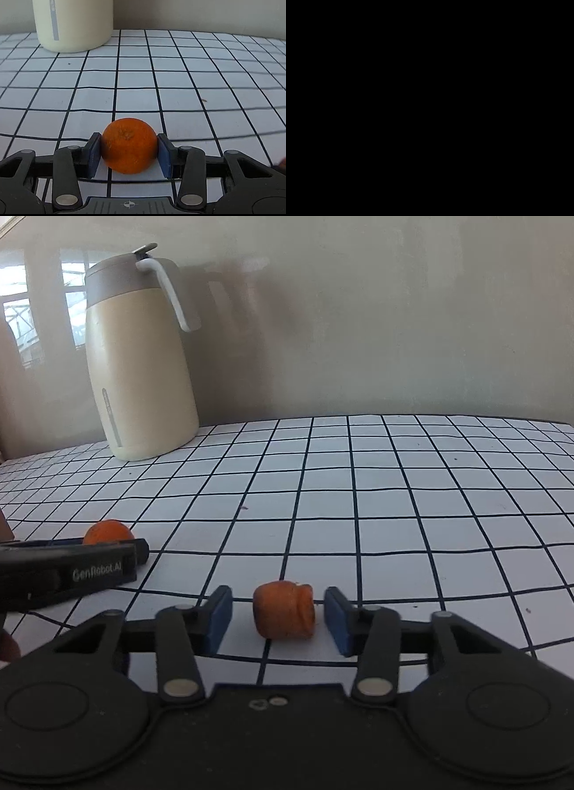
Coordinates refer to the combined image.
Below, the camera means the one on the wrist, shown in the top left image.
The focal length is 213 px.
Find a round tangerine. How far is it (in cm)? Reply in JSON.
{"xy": [128, 145], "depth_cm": 12.7}
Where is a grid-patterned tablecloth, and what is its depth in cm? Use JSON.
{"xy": [158, 78], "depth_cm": 26.3}
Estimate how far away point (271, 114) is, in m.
0.204
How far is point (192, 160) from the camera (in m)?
0.088
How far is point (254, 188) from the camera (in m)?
0.060
